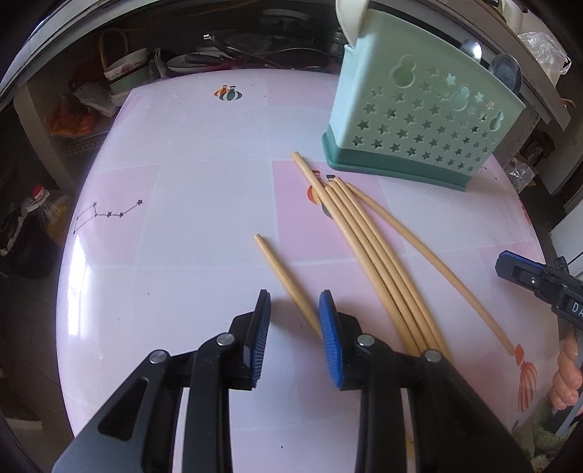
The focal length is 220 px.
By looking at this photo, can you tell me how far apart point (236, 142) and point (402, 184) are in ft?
0.533

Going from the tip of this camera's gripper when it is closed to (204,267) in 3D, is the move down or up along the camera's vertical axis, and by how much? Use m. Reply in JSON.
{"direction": "up", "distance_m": 0.021}

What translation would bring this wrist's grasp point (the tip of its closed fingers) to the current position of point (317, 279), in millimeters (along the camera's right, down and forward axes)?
(16, -13, 7)

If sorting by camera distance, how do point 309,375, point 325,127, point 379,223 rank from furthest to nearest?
point 325,127
point 379,223
point 309,375

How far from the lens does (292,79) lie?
0.281 meters

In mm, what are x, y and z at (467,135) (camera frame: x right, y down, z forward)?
(163, -102, 141)

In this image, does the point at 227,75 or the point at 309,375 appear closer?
the point at 309,375

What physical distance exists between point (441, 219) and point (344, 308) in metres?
0.134

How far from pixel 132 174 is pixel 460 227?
12.46 inches

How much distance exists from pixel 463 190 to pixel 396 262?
0.164 m

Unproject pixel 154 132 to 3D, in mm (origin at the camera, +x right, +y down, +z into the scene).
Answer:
(-150, -123, 189)

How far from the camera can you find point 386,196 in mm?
179

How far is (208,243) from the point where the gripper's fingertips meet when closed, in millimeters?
65

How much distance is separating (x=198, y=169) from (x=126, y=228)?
0.248 feet

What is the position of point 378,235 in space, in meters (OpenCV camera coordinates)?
(0.063, -0.007, 0.155)

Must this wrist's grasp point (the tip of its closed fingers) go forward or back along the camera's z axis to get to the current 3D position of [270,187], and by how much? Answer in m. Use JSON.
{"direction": "forward", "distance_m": 0.037}

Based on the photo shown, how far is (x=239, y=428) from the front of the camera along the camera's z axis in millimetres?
89

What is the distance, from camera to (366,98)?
0.127 metres

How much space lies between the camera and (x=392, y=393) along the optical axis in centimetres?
5.0

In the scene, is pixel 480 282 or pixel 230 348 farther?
pixel 480 282

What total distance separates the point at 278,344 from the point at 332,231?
0.277 ft

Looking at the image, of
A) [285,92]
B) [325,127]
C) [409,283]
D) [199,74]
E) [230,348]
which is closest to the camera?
[230,348]

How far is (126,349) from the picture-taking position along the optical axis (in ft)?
0.319

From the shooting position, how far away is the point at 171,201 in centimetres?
14.9

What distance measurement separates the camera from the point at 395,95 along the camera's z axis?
0.399ft

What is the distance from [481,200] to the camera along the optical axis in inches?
8.16

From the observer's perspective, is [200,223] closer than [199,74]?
Yes
